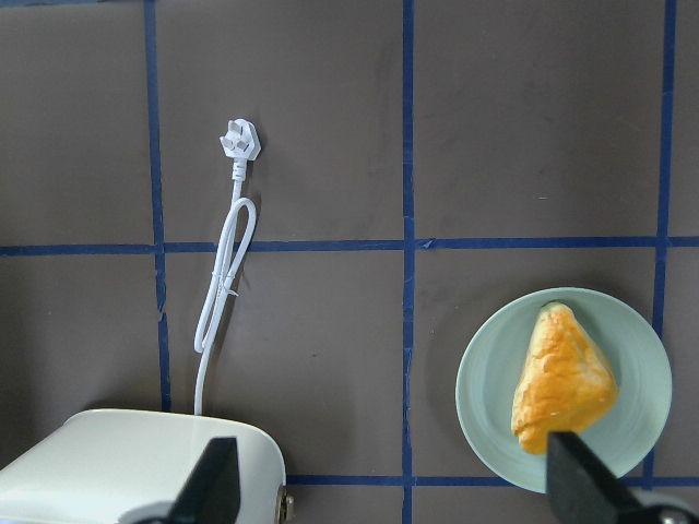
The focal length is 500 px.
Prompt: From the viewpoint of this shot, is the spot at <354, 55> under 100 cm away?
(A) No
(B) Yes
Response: B

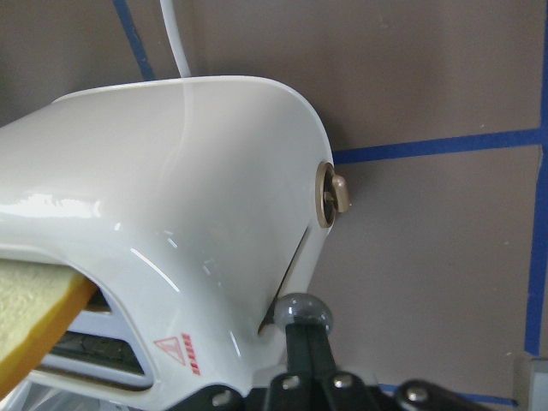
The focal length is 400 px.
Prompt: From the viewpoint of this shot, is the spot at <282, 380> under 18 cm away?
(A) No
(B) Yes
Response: B

